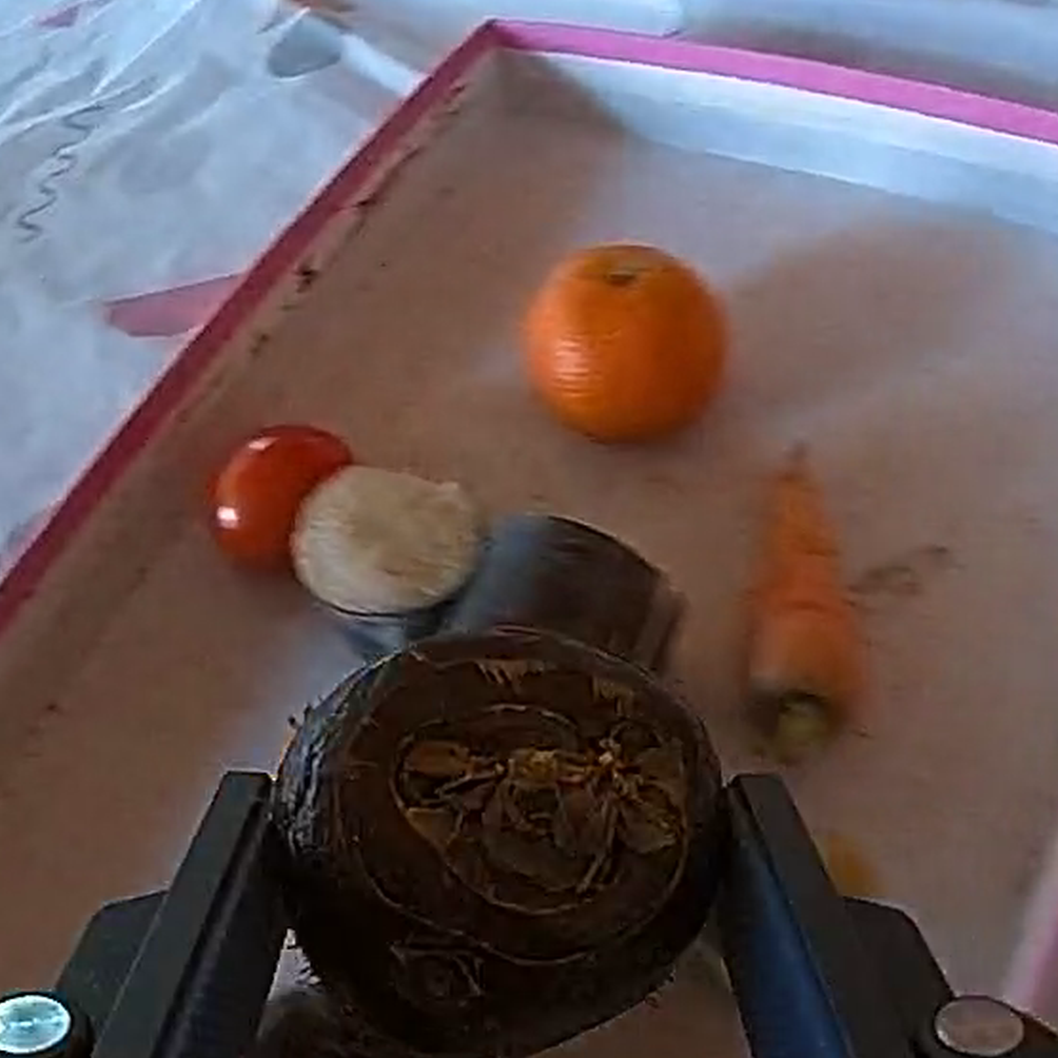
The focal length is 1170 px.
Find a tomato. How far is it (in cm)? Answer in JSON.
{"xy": [274, 470], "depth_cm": 22.0}
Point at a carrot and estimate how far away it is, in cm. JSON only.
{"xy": [803, 634], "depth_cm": 18.4}
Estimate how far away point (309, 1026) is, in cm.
15.1
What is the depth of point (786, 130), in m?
0.273
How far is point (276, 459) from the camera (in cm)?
22.1
